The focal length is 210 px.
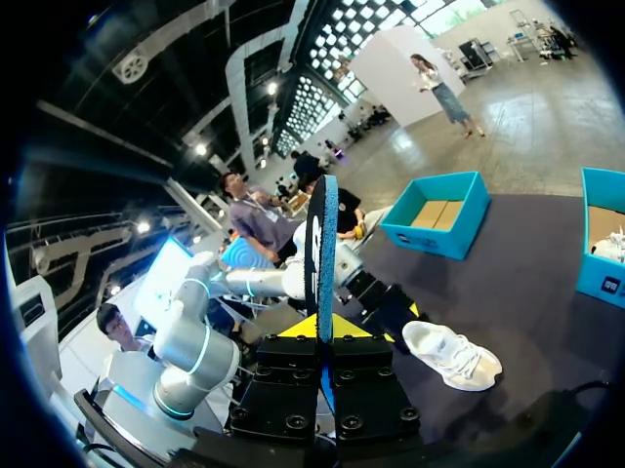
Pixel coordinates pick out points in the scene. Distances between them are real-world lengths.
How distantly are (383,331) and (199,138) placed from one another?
6960 mm

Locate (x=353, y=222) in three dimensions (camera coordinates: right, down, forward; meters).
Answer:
(0.247, -0.157, 1.878)

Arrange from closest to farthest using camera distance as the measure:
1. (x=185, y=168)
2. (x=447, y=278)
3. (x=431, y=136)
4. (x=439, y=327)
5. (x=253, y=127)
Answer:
(x=439, y=327) < (x=447, y=278) < (x=431, y=136) < (x=185, y=168) < (x=253, y=127)

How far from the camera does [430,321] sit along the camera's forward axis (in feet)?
1.697

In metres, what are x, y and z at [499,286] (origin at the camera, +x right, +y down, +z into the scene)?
(0.471, 0.126, 0.401)

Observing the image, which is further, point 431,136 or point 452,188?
point 431,136

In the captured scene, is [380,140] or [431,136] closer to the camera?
[431,136]

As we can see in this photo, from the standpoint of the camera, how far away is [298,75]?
5.508 m

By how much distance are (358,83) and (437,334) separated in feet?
24.346

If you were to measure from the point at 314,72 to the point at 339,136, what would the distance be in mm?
2712

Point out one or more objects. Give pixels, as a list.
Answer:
- insole [323,258]

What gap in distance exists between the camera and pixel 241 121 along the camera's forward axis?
540.0cm

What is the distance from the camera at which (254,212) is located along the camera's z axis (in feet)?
6.046

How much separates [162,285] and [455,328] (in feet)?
7.593

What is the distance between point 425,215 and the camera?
86.4 centimetres

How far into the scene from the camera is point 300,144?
6989mm

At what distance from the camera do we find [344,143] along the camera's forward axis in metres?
7.103

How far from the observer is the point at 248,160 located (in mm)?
6798
